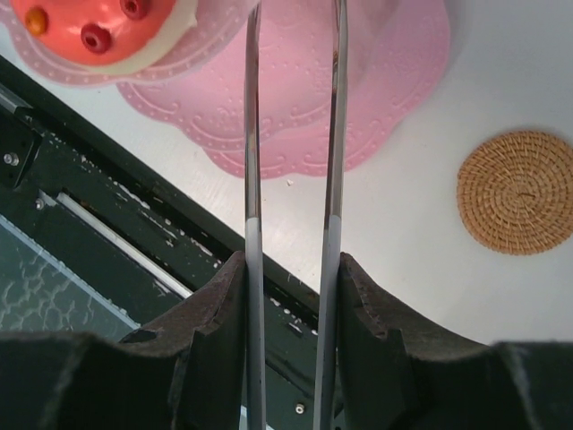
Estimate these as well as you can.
So which is further, the spot at (29, 320) or the spot at (567, 164)? I think the spot at (29, 320).
which is nearer, the spot at (408, 176) or the spot at (11, 227) It's the spot at (408, 176).
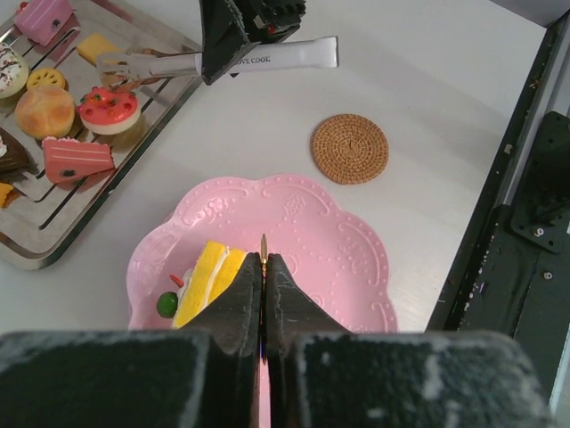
So which is further, the spot at (69, 200) or the spot at (443, 105)? I think the spot at (443, 105).
which is nearer, the spot at (196, 289) or the spot at (7, 184) It's the spot at (196, 289).
